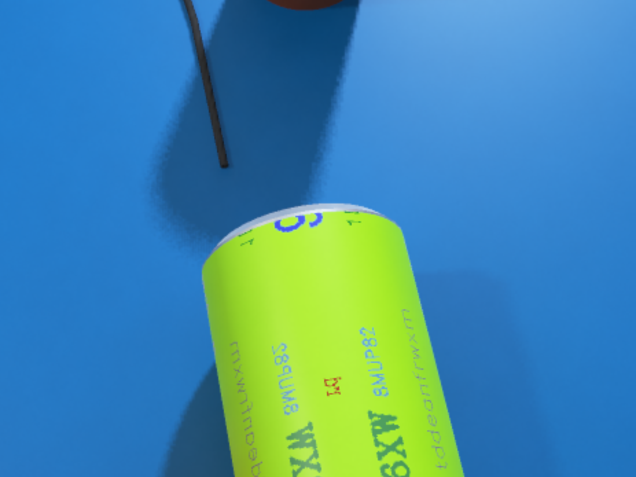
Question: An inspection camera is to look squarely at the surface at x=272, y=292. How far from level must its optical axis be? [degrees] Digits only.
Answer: 68

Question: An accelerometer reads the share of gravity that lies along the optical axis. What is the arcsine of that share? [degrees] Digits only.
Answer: 65

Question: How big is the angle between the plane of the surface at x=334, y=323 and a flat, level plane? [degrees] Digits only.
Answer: 6

